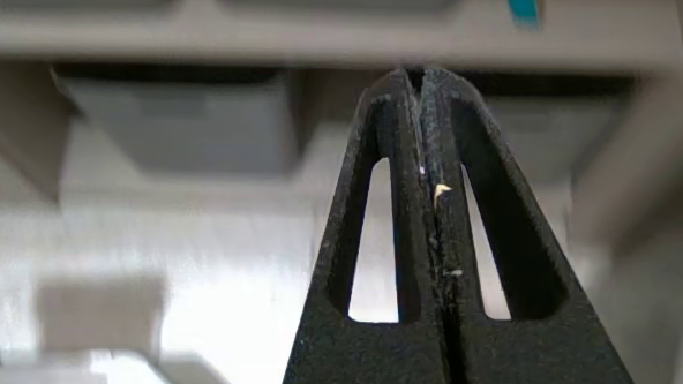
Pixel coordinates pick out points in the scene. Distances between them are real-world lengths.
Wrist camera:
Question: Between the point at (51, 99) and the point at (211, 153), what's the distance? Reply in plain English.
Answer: They're about 24.5 cm apart.

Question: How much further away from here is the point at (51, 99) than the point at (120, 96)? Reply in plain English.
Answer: 21.4 cm behind.

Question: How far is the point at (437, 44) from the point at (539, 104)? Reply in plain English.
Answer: About 16.0 cm, straight-line.

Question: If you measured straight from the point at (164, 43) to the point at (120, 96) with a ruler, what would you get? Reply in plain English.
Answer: It comes to 14.7 cm.

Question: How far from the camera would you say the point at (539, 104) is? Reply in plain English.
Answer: About 78.1 cm from the camera.

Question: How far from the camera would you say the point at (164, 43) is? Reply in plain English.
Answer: It's 69.2 cm away.

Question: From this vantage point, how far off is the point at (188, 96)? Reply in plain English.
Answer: I'd say 80.5 cm.

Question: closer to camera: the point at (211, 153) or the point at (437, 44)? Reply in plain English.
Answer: The point at (437, 44) is nearer the lens.

